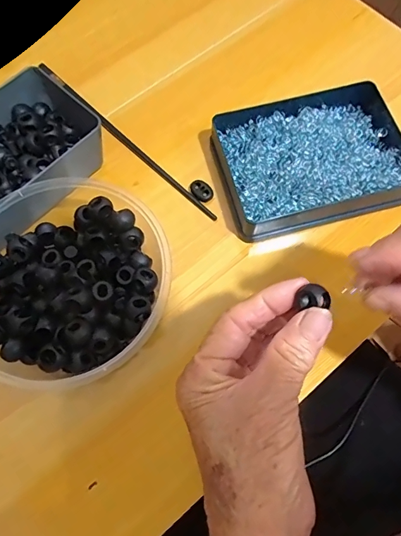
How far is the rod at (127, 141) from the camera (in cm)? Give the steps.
Edge pixels: (38, 65), (216, 220)
True size ~ 21.4 cm
Size in pixels = sqrt((216 - 38)**2 + (220 - 65)**2) = 236 px
Focal length ~ 410 px
Distance from the camera = focal length * true size / size in pixels = 410 * 21.4 / 236 = 37.2 cm
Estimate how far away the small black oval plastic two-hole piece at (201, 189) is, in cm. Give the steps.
Edge pixels: (192, 182), (210, 200)
True size ~ 2.2 cm
Size in pixels = sqrt((210 - 192)**2 + (200 - 182)**2) = 25 px
Distance from the camera = focal length * true size / size in pixels = 410 * 2.2 / 25 = 36.1 cm
